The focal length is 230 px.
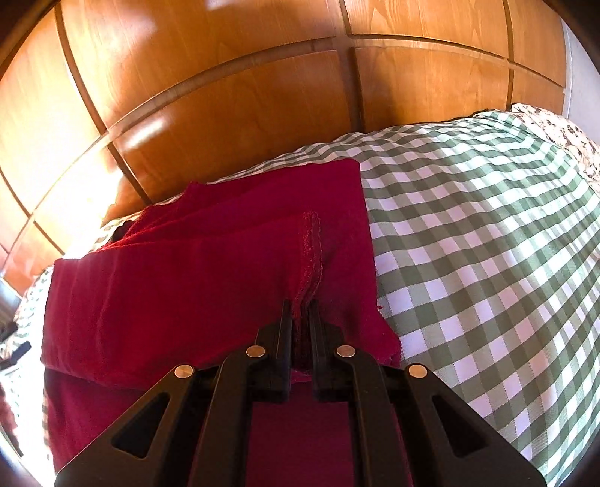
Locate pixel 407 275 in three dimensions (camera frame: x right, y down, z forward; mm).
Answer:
(73, 17, 148)

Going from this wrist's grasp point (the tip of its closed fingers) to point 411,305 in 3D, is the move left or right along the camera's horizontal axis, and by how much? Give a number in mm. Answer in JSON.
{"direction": "right", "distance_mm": 70}

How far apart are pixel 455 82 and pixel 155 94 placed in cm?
49.7

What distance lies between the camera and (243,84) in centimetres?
24.7

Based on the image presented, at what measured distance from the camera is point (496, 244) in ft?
0.475

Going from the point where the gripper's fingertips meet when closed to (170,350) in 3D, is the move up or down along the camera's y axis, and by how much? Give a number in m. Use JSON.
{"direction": "down", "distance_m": 0.027}

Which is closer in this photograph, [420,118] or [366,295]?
[366,295]

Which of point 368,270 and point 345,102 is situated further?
point 345,102

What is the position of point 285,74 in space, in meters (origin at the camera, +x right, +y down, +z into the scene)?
(-0.022, -0.241, 0.248)

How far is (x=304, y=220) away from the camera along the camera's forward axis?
14.9 cm

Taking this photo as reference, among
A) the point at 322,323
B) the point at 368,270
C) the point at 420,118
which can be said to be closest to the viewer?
the point at 322,323

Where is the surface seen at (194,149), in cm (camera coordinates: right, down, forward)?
(-16.2, -15.5, 30.2)

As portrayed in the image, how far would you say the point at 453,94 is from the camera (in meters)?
0.283

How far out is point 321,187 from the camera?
0.177m

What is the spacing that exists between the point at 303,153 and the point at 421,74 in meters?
0.254

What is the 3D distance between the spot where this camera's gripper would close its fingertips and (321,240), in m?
0.048

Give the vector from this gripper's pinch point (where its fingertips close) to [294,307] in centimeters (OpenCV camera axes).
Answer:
(-0.4, -0.9, -2.2)

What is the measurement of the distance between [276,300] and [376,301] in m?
0.058

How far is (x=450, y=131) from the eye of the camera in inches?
10.11

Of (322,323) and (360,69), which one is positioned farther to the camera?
(360,69)

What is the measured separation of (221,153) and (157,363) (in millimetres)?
301

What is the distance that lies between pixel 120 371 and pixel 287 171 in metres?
0.220

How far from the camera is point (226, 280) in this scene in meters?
0.142

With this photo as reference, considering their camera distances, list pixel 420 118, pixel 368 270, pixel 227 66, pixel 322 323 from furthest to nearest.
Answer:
pixel 420 118, pixel 227 66, pixel 368 270, pixel 322 323

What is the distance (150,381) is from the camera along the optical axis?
0.355 ft

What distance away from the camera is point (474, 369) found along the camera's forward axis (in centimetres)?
9.6

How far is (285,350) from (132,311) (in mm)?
139
